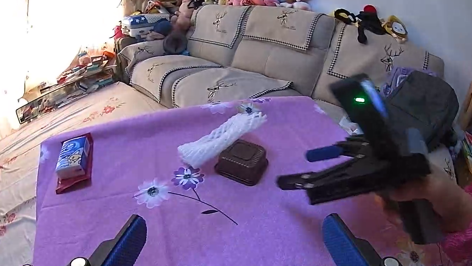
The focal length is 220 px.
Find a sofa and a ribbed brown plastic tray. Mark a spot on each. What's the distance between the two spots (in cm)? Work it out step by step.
Sofa: pixel (269, 59), depth ~ 140.8 cm
Ribbed brown plastic tray: pixel (242, 162), depth ~ 30.0 cm
Difference in the image plane ~ 74.2 cm
Depth difference = 140.8 - 30.0 = 110.8 cm
Straight-line distance = sqrt(difference in the image plane**2 + depth difference**2) = sqrt(74.2**2 + 110.8**2) = 133.4 cm
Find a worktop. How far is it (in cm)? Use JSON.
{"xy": [198, 261], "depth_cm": 21.4}
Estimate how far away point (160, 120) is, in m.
0.395
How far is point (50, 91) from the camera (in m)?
1.616
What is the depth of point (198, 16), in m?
1.785
